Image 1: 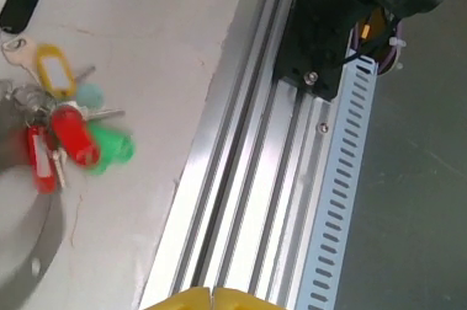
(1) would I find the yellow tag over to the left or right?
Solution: left
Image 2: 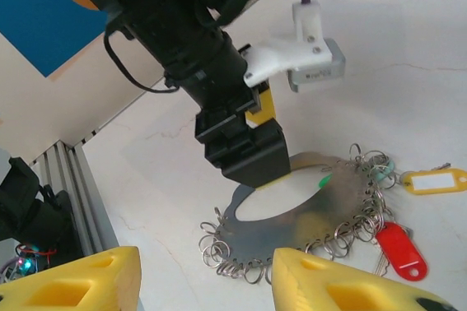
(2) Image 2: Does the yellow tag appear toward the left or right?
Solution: right
